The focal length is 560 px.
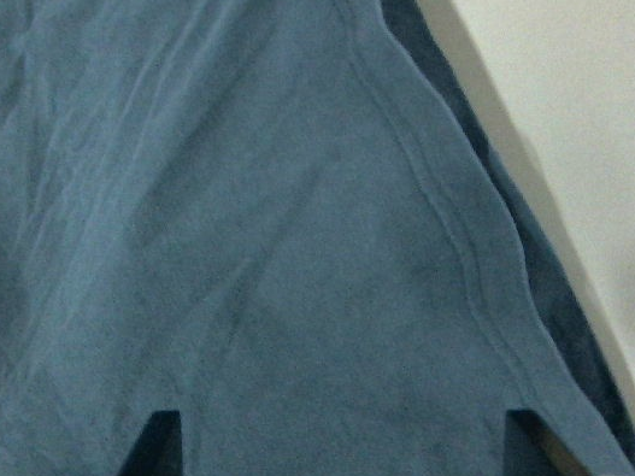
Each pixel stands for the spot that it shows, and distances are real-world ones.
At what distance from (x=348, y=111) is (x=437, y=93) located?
0.122 feet

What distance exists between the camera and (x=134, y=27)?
28.4 centimetres

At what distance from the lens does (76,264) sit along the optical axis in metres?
0.29

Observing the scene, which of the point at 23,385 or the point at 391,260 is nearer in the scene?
the point at 391,260

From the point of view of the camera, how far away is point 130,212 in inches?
10.36

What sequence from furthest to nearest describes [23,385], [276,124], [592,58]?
1. [23,385]
2. [276,124]
3. [592,58]

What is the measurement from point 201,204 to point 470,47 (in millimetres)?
132

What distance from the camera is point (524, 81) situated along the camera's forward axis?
21.4 centimetres

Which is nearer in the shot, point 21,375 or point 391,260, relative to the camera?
point 391,260

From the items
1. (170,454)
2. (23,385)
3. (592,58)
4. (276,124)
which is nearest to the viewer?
(170,454)

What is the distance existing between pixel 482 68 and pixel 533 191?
0.05 m

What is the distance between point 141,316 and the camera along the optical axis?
0.27 metres

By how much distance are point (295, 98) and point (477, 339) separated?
0.409ft

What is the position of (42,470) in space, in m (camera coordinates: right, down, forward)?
(-0.148, 0.125, 0.298)

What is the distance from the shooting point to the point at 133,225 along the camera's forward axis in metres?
0.26

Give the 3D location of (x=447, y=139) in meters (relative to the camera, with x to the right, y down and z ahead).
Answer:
(0.052, -0.039, 0.223)

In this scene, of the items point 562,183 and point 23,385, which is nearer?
point 562,183

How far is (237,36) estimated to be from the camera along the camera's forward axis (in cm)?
24.4

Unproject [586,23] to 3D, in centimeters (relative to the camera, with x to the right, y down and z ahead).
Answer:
(9.8, -7.9, 20.5)

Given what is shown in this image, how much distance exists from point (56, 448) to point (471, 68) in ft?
0.91

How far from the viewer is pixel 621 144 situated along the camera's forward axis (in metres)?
0.20

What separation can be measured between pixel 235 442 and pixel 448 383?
10.0cm

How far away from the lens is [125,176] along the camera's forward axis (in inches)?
10.68
